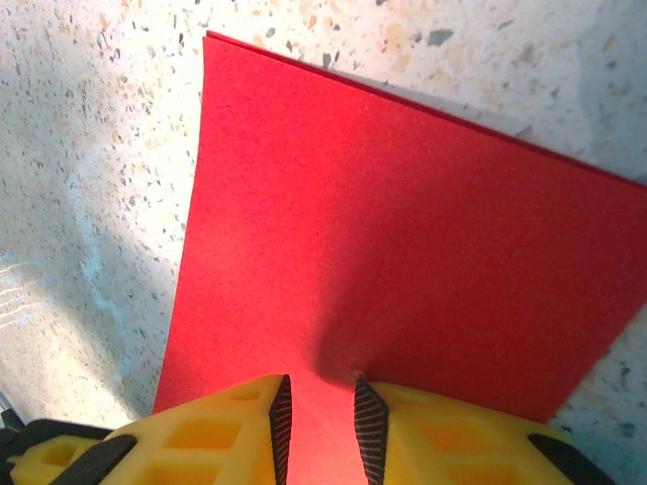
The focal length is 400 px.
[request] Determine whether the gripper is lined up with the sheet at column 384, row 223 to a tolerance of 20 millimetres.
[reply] no
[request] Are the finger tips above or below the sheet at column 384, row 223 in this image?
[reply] below
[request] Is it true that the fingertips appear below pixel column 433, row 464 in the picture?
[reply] no
